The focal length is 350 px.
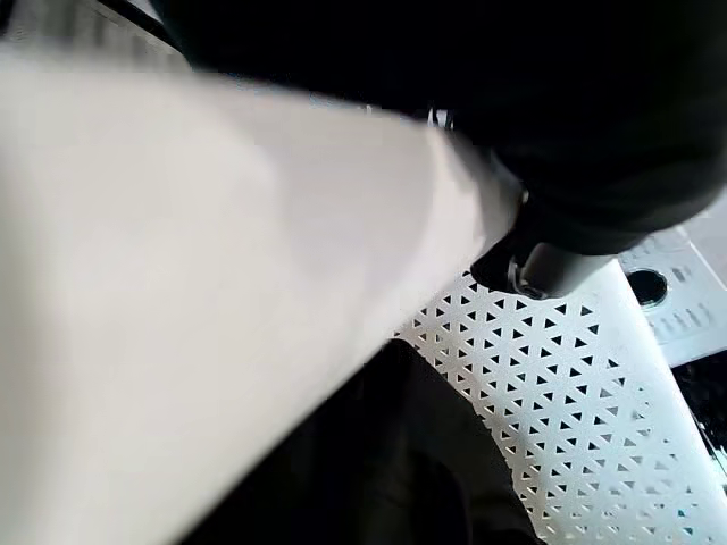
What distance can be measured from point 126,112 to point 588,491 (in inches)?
11.54

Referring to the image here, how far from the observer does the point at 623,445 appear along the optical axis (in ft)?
0.687

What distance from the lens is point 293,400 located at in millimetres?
62

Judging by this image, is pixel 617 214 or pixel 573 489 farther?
pixel 573 489

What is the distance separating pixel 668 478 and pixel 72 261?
285mm

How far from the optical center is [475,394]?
24.4 cm

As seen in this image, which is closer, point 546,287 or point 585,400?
point 546,287

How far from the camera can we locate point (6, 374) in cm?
3.1

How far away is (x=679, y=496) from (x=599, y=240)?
221 millimetres

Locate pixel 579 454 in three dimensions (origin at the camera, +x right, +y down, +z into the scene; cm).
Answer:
(13.1, 10.2, 22.3)

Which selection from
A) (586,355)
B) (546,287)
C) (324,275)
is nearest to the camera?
(324,275)

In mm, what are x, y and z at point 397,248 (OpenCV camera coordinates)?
(5, -8, 64)

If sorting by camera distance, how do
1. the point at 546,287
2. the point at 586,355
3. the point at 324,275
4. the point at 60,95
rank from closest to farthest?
the point at 60,95, the point at 324,275, the point at 546,287, the point at 586,355

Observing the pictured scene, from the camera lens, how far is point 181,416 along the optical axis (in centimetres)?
3.7

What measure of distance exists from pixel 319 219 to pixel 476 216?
0.150 ft

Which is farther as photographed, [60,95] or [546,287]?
[546,287]

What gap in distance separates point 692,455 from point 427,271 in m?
0.224

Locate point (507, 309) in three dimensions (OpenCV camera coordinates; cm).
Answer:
(8.2, 1.0, 21.4)

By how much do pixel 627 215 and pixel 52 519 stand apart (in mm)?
96

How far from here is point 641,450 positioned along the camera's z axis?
0.674ft

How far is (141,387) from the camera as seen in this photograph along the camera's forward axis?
3.4 centimetres

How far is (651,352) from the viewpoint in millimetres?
186

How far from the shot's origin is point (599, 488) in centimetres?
22.6
